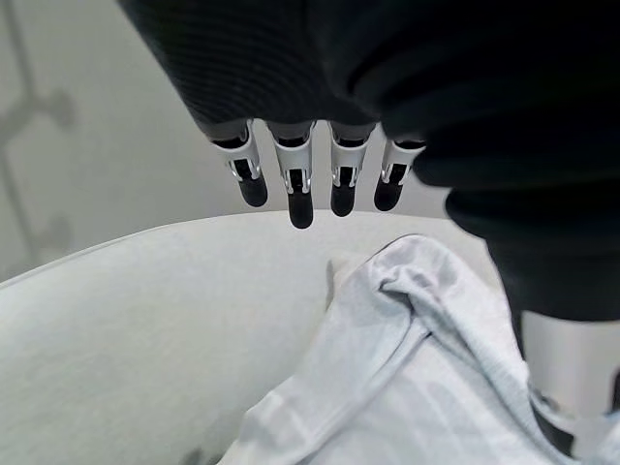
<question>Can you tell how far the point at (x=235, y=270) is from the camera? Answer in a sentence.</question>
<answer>The camera sees the point at (x=235, y=270) at a depth of 35.1 cm.</answer>
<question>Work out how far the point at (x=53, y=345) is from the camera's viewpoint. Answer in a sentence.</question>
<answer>The z-distance from the camera to the point at (x=53, y=345) is 23.9 cm.</answer>
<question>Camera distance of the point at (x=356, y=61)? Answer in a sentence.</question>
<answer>In camera coordinates, the point at (x=356, y=61) has a depth of 5.4 cm.</answer>
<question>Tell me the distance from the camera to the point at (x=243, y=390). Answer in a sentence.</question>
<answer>Measured from the camera, the point at (x=243, y=390) is 30.1 cm away.</answer>
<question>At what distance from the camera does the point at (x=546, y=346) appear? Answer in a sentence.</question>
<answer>The picture puts the point at (x=546, y=346) at a depth of 6.1 cm.</answer>
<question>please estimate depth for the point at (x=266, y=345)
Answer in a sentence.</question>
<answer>Looking through the camera, the point at (x=266, y=345) is about 32.8 cm away.</answer>
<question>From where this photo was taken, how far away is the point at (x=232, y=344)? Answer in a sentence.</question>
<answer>The point at (x=232, y=344) lies at roughly 31.3 cm from the camera.</answer>
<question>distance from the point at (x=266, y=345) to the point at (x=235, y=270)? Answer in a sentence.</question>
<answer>The direct distance between the point at (x=266, y=345) and the point at (x=235, y=270) works out to 9.1 cm.</answer>
